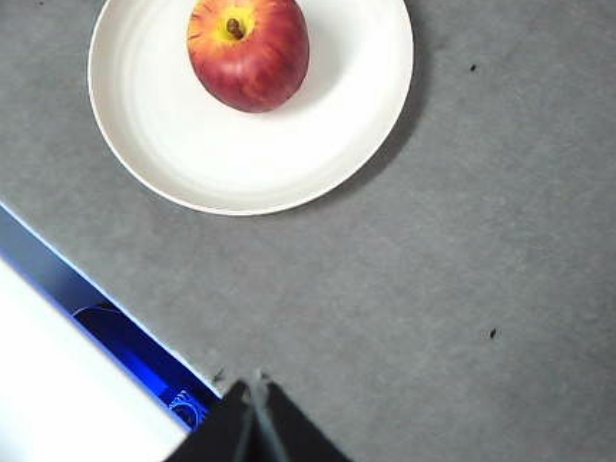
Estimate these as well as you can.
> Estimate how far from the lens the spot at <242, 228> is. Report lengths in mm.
about 402 mm
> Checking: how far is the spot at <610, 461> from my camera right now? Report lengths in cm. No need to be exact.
about 36 cm
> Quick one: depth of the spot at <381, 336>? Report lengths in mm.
about 381 mm
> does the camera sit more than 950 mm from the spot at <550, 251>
no
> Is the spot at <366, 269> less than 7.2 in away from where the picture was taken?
no
